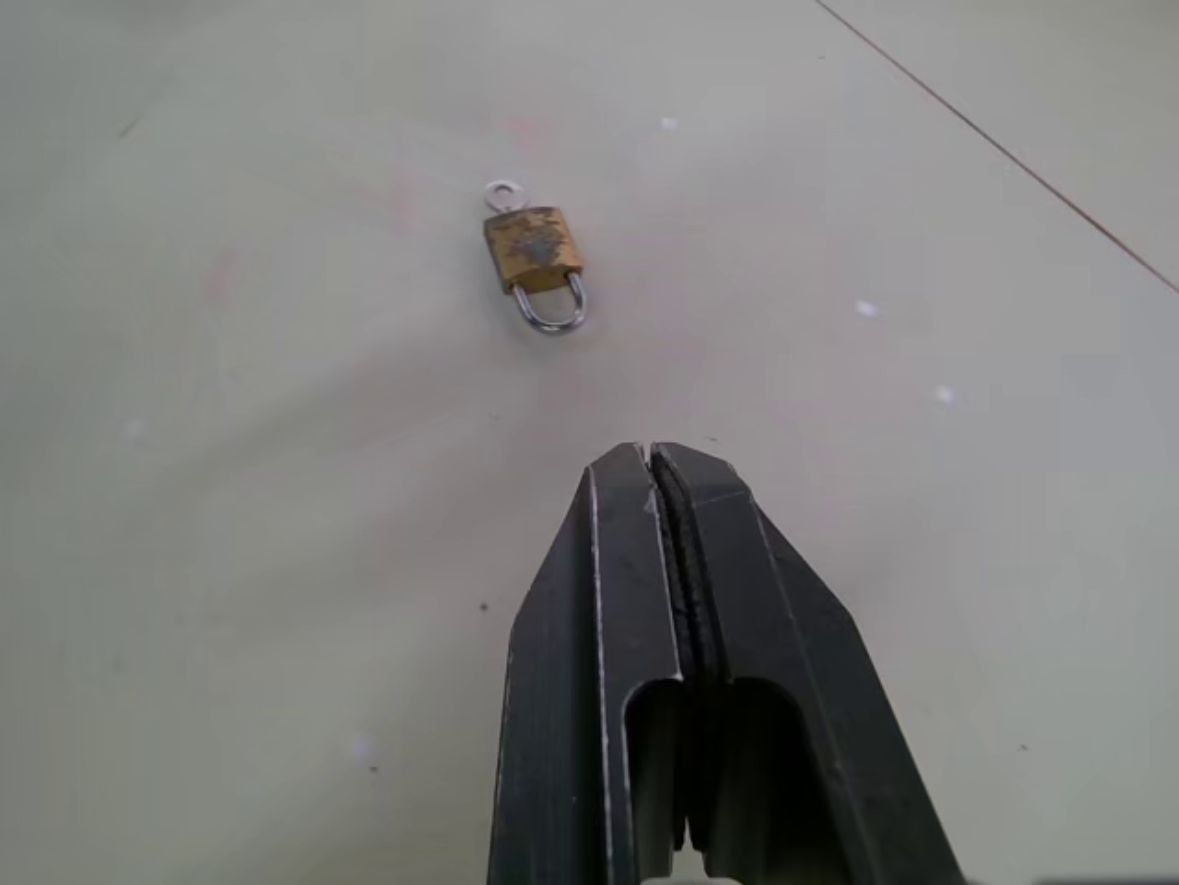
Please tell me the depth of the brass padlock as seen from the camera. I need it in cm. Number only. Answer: 20.3
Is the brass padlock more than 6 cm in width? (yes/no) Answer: No.
